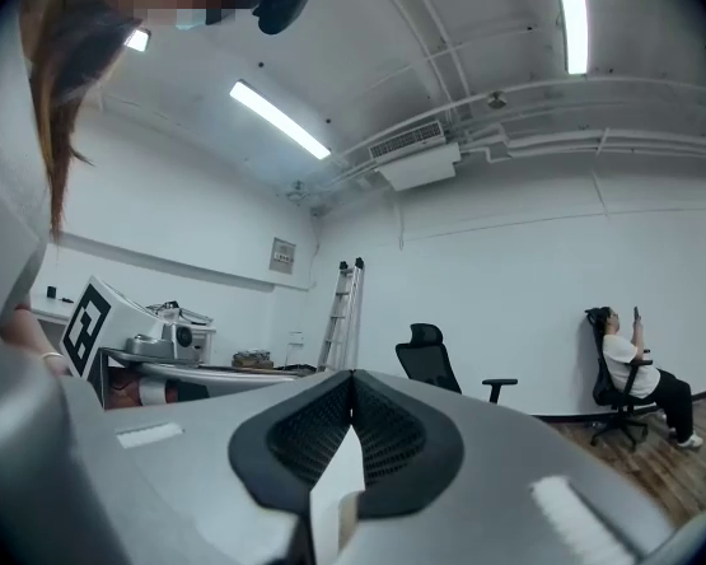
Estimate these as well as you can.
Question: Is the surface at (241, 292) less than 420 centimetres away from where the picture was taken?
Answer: yes

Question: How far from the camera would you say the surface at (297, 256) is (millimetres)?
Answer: around 3202 millimetres

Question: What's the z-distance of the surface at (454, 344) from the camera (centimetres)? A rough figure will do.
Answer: around 186 centimetres

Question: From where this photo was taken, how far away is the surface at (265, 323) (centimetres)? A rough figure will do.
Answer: around 275 centimetres

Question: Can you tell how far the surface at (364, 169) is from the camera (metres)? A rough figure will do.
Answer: around 2.37 metres

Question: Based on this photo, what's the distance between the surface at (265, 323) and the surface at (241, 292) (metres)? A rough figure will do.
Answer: around 0.61 metres

